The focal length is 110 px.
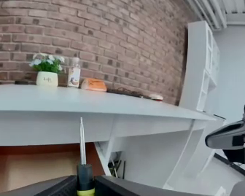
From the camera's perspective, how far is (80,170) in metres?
0.085

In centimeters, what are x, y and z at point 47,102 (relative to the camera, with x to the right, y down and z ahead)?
(-7.6, 0.2, 9.7)

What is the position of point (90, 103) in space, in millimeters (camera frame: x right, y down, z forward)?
(-38, 6, 129)

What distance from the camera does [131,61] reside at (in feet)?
3.247

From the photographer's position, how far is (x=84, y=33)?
0.701 metres

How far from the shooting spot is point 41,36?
52.9cm

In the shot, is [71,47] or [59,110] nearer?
[59,110]

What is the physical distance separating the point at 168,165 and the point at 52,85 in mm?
828

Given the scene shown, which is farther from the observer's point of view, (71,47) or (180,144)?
(71,47)

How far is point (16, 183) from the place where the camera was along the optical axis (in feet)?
0.426

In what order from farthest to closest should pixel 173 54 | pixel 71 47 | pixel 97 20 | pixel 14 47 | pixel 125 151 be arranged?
pixel 173 54, pixel 125 151, pixel 97 20, pixel 71 47, pixel 14 47

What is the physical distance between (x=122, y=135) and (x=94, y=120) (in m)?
0.095

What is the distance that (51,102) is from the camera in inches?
3.92

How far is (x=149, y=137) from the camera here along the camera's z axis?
75.0 centimetres

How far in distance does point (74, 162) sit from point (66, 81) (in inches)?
21.29

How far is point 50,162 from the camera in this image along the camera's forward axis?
0.759 feet

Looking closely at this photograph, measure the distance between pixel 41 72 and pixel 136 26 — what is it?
892 mm
